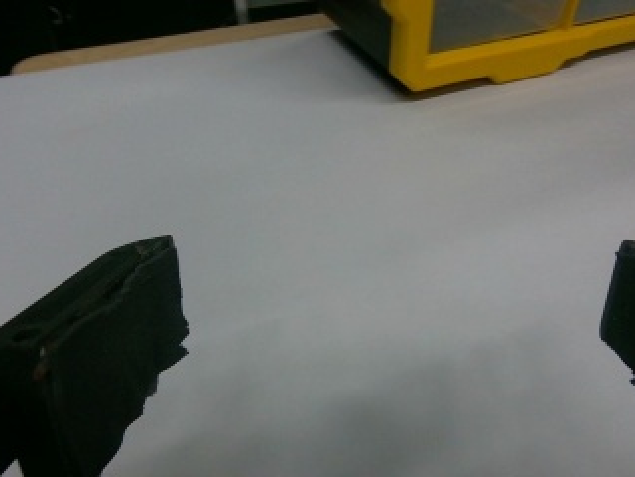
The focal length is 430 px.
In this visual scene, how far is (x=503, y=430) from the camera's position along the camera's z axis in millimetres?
130

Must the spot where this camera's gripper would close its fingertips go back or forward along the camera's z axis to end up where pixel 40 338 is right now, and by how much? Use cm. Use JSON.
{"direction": "back", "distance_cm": 5.4}

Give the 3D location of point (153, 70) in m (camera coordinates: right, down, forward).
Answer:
(-0.120, -0.123, 0.326)

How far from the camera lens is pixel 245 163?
23.8cm

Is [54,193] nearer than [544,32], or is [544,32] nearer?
[54,193]

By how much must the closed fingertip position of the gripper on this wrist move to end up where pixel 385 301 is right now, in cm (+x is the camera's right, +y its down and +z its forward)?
(0.8, 1.7, 5.5)

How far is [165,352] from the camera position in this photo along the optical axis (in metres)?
0.08

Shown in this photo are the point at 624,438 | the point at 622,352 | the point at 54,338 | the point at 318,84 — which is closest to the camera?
the point at 54,338

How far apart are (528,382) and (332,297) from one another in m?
0.08

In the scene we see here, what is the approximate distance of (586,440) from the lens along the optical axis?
125mm

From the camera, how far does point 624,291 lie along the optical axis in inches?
3.17

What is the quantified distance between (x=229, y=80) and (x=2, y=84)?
15.9 cm

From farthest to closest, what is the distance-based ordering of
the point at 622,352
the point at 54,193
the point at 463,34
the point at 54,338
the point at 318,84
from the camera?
1. the point at 318,84
2. the point at 463,34
3. the point at 54,193
4. the point at 622,352
5. the point at 54,338

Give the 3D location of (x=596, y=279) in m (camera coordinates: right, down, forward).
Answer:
(0.115, 0.017, 0.168)

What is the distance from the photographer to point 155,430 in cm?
13.9

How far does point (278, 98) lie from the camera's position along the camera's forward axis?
288 mm

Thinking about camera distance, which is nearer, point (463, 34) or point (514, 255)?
point (514, 255)

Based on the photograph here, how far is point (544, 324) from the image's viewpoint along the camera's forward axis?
155 millimetres

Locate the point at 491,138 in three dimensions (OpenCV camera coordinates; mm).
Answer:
(101, -58, 244)

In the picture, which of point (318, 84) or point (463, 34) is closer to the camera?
point (463, 34)

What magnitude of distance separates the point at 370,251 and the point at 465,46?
17.4cm

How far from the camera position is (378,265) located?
181mm

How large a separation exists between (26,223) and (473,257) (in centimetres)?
20.8

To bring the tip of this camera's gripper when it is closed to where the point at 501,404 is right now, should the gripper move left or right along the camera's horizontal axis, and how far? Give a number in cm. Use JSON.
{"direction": "right", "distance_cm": 4.1}

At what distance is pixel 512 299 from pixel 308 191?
10.9 cm

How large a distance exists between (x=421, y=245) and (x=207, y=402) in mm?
106

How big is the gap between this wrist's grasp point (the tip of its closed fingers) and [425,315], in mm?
59
